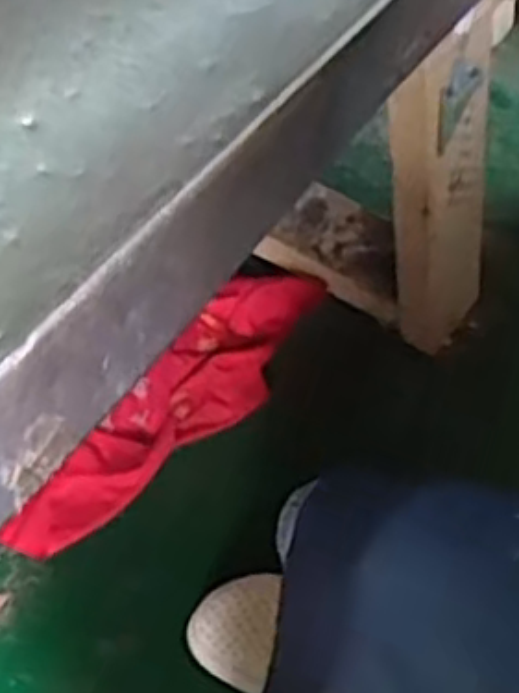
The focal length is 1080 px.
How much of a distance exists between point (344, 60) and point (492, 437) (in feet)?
2.44

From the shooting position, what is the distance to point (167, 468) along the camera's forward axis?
117.4 cm

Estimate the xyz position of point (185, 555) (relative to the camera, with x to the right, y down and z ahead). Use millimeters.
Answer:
(-74, 214, 1128)

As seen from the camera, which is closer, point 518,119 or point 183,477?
point 183,477

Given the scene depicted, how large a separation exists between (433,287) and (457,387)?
0.15m

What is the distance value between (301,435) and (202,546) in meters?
0.16

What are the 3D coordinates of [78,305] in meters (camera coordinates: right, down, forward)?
(-0.071, -0.016, 0.437)

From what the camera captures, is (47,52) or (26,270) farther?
(47,52)

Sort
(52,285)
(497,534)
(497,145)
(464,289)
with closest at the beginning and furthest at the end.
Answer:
(52,285) → (497,534) → (464,289) → (497,145)

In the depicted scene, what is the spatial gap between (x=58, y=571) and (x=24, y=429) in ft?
2.41

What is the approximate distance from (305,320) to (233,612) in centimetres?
33.3

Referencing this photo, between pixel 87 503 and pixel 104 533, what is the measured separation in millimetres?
53

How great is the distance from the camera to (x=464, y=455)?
1.18 m

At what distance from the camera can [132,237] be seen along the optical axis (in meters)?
0.45

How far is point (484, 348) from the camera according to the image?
119.5cm

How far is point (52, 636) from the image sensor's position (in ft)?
3.60

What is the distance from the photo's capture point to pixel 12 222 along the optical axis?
0.48 meters

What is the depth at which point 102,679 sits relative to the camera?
105.9 cm

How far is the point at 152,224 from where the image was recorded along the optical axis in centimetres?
45.4

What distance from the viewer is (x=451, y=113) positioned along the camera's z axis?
0.91 meters

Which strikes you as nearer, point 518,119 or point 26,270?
point 26,270

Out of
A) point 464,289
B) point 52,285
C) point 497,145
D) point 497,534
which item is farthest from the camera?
point 497,145

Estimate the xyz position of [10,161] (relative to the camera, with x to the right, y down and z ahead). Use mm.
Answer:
(-110, -82, 493)
